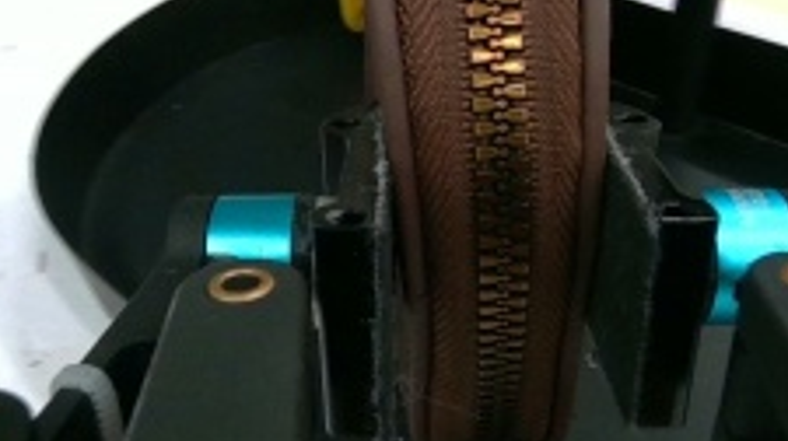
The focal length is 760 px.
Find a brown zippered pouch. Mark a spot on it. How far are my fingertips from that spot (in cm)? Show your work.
Where the fingertips would meet: pixel (483, 253), depth ≈ 11.2 cm
Brown zippered pouch: pixel (478, 106), depth ≈ 9.1 cm
Ahead = object depth - fingertip depth = 9.1 - 11.2 = -2.1 cm
Right of the fingertips ≈ -0.2 cm
Down from the fingertips ≈ -1.9 cm
Distance = √(ahead² + right² + down²) = √((-2.1)² + (-0.2)² + (-1.9)²) = 2.8 cm
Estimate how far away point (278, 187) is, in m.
0.22
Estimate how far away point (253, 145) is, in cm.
23.4
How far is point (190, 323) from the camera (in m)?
0.07
